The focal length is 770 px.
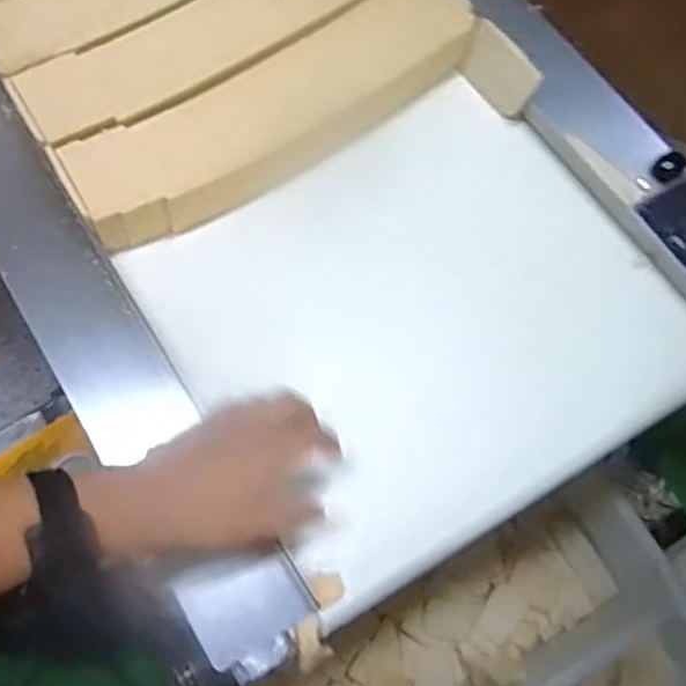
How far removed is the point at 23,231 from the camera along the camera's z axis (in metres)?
0.593

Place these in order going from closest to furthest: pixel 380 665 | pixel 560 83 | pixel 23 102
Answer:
1. pixel 23 102
2. pixel 560 83
3. pixel 380 665

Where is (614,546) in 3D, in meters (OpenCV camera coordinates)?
(0.402, 0.309, 1.311)

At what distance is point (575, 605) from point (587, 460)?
2.467 feet

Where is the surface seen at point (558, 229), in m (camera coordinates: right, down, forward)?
(0.174, -0.097, 0.689)

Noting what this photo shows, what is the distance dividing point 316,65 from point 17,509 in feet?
1.421

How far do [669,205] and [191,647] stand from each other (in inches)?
20.09

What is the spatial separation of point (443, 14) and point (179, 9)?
22.3 centimetres

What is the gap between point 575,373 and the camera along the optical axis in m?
0.663

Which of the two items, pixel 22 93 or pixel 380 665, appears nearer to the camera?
pixel 22 93

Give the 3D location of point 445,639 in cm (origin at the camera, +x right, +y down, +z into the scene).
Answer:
(13.8, 42.6, 119.3)

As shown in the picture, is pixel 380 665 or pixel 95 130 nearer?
pixel 95 130

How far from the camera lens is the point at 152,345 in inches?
23.45

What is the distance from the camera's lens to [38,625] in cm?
43.0

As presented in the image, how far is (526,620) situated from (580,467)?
0.709 meters

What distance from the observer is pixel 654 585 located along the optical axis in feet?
4.275

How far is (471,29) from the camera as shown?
67.3cm

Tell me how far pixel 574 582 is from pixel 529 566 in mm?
89

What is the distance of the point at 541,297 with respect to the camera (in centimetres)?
68.2

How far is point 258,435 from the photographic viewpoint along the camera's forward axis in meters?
0.466

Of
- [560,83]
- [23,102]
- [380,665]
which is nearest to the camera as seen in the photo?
[23,102]

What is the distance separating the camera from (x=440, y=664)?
1192mm
